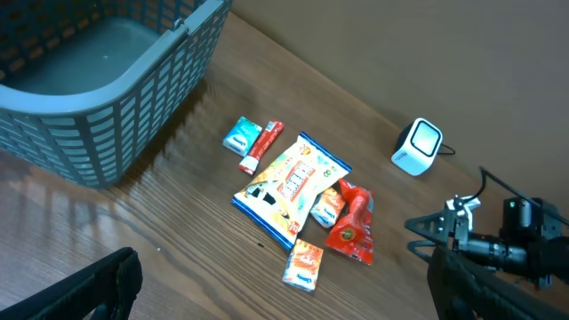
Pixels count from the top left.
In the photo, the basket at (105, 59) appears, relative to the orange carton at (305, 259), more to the left.
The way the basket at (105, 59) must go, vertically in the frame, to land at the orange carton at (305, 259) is down.
